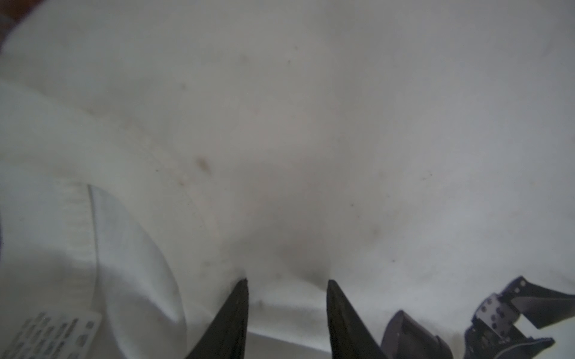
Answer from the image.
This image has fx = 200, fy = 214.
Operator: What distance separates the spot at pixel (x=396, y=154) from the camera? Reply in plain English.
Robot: Close to 91 mm.
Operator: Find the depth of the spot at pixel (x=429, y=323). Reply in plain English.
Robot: Estimated at 111 mm.
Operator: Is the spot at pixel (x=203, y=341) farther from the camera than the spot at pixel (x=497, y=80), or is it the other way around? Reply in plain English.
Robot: My answer is the spot at pixel (x=497, y=80).
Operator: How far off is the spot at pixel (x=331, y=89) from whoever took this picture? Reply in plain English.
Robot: 84 mm, roughly.
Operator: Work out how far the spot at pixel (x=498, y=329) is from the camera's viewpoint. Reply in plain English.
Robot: I'd say 112 mm.
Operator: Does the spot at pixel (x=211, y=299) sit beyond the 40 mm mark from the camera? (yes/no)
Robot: yes
